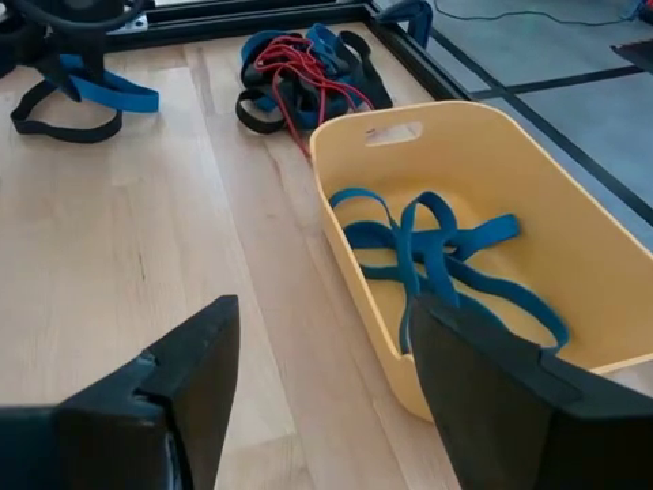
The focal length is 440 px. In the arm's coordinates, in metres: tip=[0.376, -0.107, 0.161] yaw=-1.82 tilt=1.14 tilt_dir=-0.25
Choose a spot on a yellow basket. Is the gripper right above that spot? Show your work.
Yellow basket: at (472, 158)
Where the gripper would land: below the picture
Gap right in the picture ~ 0.135 m
Gap up in the picture ~ 0.213 m
Picture right, in the arm's axes = (cos(yaw), sin(yaw)) = (cos(-1.82), sin(-1.82)) = (-0.247, -0.969)
Picture up, in the arm's axes = (-sin(yaw), cos(yaw)) = (0.969, -0.247)
Move = gap right * picture right + gap up * picture up = 0.135 * (-0.247, -0.969) + 0.213 * (0.969, -0.247) = (0.173, -0.183) m
Goal = tip + move = (0.376, -0.107) + (0.173, -0.183) = (0.549, -0.290) m
Length of the move = sqrt(0.173**2 + (-0.183)**2) = 0.252 m
Lined up (within 0.02 m)? 0.252 >= 0.02, so no
